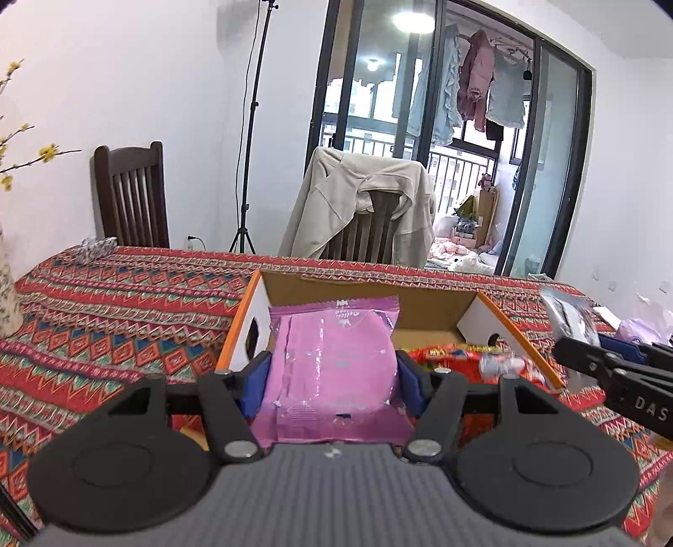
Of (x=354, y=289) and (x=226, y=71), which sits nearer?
(x=354, y=289)

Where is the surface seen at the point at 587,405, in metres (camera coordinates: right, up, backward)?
(0.348, -0.173, -0.300)

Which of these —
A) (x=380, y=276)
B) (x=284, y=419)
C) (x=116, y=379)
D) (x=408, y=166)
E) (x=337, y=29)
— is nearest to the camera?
(x=284, y=419)

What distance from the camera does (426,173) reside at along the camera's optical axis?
1.113 metres

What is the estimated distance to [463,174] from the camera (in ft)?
11.983

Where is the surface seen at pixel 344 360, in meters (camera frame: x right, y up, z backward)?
(0.005, -0.035, -0.135)

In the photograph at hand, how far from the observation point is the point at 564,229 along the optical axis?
2.202m

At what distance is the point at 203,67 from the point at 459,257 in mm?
2801

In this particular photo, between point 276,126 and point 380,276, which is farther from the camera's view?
point 276,126

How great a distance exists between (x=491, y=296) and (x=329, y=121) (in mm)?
1629

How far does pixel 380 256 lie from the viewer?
123.6cm

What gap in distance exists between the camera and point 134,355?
30.6cm

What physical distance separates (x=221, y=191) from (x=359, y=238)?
3.238 feet

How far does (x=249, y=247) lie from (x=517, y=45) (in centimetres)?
312.6

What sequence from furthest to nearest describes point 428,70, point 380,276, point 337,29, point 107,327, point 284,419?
point 428,70 → point 337,29 → point 380,276 → point 107,327 → point 284,419

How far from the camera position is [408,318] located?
444mm

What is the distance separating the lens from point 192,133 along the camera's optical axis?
1.278 m

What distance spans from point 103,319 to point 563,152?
10.339 ft

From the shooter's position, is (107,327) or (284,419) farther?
(107,327)

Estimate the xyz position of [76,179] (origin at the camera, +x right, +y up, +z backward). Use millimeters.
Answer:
(-609, 239, -529)

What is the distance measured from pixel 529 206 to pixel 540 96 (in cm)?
93.6

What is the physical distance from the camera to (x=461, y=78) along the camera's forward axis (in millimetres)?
2201

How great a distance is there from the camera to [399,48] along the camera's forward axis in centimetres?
165.1
